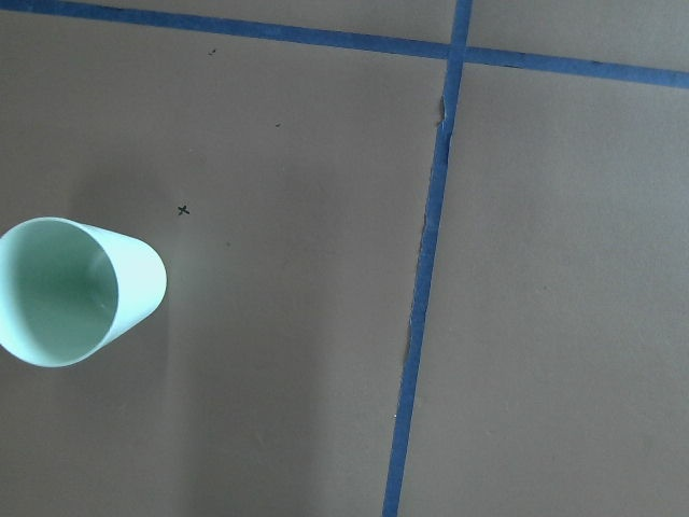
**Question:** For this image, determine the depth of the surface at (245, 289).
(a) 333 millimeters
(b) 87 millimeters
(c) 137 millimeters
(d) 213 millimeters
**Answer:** (a) 333 millimeters

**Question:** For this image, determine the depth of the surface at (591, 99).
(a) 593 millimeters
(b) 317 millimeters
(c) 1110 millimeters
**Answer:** (b) 317 millimeters

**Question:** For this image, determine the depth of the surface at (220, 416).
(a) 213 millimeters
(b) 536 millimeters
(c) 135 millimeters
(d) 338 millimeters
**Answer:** (d) 338 millimeters

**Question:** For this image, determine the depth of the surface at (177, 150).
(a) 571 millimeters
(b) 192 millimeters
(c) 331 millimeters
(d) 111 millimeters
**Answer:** (c) 331 millimeters

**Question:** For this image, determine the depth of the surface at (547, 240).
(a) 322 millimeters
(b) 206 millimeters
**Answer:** (a) 322 millimeters

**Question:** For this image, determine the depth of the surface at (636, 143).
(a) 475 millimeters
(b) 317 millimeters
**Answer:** (b) 317 millimeters

